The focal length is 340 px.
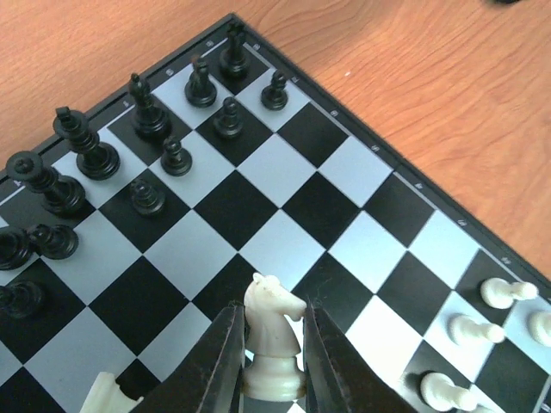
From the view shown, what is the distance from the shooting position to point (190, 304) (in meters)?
0.154

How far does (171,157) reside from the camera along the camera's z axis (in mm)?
161

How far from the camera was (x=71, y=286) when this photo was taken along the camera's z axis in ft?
0.488

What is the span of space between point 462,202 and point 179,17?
8.75 inches

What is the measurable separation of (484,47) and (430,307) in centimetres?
21.6

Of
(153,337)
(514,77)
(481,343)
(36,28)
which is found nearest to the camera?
(153,337)

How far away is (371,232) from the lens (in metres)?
0.179

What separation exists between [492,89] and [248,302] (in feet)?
0.842

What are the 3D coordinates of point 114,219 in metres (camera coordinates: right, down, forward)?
(-0.075, 0.006, 0.161)

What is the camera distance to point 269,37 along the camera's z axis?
0.230 meters

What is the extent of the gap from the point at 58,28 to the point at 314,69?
0.164 m

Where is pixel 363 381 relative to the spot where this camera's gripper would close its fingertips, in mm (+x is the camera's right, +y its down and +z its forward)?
(15, -5, -39)

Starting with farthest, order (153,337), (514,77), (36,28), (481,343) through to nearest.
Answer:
(514,77) → (36,28) → (481,343) → (153,337)

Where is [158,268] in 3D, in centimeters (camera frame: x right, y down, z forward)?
(-5.3, 2.8, 15.7)

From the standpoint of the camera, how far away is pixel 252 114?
0.191 metres

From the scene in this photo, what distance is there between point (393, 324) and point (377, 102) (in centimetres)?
14.4

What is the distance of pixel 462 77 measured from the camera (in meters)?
0.248

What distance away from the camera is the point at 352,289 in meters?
0.168

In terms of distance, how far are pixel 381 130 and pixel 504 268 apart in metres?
0.108

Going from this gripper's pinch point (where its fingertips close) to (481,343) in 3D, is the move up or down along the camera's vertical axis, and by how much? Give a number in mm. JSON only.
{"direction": "down", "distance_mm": 35}

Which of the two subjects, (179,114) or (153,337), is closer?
(153,337)

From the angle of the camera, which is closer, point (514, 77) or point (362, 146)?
point (362, 146)

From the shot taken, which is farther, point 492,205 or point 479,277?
point 492,205

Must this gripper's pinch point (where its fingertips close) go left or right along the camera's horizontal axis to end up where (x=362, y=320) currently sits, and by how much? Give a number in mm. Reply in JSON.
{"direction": "right", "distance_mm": 43}

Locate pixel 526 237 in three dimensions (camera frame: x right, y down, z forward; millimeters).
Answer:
(163, 19, 213)

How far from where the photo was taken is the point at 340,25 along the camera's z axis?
0.244 m

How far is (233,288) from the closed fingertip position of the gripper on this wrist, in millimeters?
67
